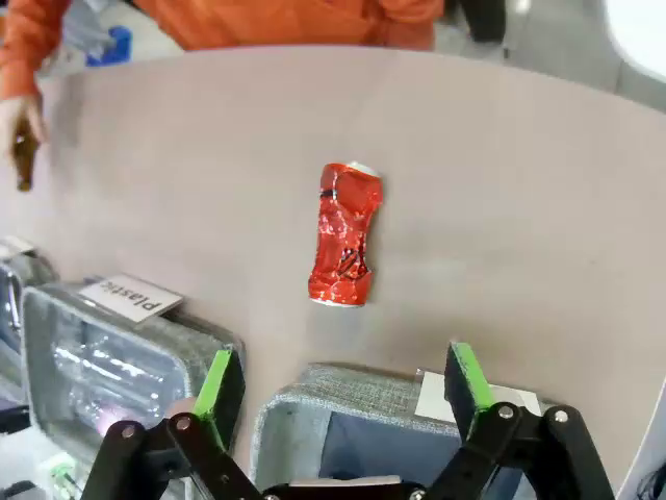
Taking depth into account, what's the distance between the desk located at (541, 208) and the point at (459, 461)?
30.0cm or so.

Taking depth into account, what's the distance between the point at (37, 376) and the red can located at (346, 234)?
46.0cm or so.

Taking depth into account, what's the distance between the point at (244, 241) and the point at (271, 481)?
25.0cm or so.

Taking depth into account, what's the distance between the point at (445, 251) and the point at (292, 313)?
15.9cm or so.

Is the red can located at (346, 234) more remote from the camera than the point at (341, 397)?
Yes

Tell me the distance from the viewpoint to the desk located at (541, 208).
Somewhere near 30.9cm.

Which one's further back, the point at (271, 481) or the point at (37, 376)?
The point at (37, 376), I'd say.

